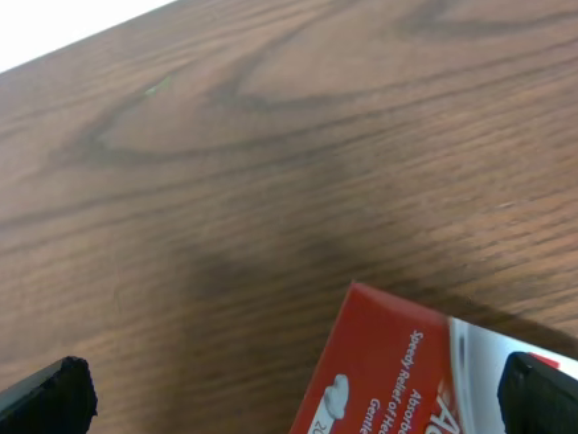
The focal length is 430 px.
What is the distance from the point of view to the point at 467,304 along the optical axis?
0.526 ft

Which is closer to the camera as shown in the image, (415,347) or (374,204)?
(415,347)

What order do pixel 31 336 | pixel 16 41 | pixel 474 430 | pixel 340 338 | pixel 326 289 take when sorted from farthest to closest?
pixel 16 41 > pixel 31 336 > pixel 326 289 > pixel 340 338 > pixel 474 430

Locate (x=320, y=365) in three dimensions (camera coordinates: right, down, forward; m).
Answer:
(0.010, 0.047, 0.133)

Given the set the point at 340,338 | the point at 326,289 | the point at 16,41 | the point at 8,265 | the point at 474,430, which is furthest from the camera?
the point at 16,41

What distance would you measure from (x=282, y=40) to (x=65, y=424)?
0.721 feet

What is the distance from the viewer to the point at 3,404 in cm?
7.3

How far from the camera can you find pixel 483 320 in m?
0.157

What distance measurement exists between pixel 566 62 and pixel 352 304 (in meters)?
0.159

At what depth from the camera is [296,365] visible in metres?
0.164

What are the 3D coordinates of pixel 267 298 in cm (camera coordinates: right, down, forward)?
(-0.9, 3.4, 17.9)

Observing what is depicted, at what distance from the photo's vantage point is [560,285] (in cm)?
15.7

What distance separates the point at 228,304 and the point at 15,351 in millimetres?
104

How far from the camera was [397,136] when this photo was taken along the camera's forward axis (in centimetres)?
20.1

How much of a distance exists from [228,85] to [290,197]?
0.278 ft

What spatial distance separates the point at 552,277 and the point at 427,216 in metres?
0.050

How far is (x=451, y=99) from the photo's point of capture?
20.4cm

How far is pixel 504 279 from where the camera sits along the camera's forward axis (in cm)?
16.2

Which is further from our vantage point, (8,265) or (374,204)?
(8,265)

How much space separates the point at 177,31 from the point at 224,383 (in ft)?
0.710

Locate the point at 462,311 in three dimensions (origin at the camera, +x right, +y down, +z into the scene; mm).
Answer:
(65, 35, 160)

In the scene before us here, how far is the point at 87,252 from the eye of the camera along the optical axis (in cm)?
21.0

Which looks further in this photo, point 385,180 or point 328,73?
point 328,73
